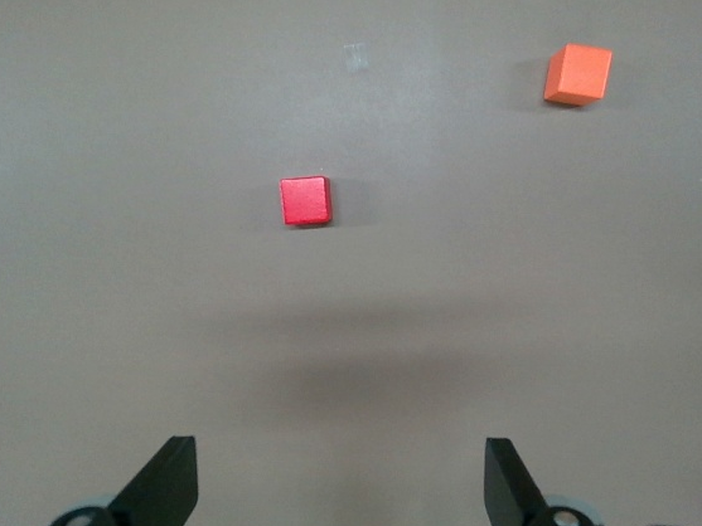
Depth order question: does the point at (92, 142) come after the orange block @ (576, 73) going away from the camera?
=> yes
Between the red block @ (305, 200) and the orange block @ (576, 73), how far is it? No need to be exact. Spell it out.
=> thirty-two centimetres
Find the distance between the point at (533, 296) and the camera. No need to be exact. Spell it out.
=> fifty-eight centimetres
